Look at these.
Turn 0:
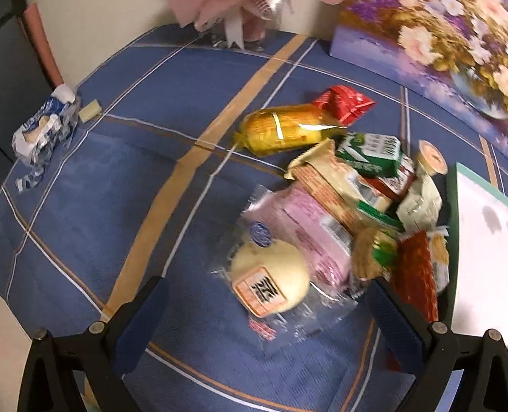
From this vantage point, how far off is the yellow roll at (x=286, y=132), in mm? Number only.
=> 211
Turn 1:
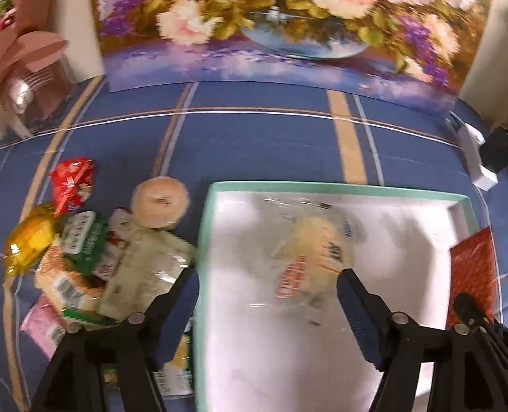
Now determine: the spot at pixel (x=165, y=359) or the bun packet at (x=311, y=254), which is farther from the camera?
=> bun packet at (x=311, y=254)
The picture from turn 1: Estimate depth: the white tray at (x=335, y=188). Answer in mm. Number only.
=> 194
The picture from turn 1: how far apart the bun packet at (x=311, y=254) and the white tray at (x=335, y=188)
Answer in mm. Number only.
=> 80
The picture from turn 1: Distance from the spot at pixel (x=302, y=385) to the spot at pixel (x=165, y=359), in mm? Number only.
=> 141
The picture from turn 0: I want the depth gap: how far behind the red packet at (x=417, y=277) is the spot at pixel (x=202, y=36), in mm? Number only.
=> 262
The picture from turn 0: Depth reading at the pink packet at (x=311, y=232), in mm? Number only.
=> 170
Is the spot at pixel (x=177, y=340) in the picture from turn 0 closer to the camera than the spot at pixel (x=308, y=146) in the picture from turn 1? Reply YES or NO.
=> YES
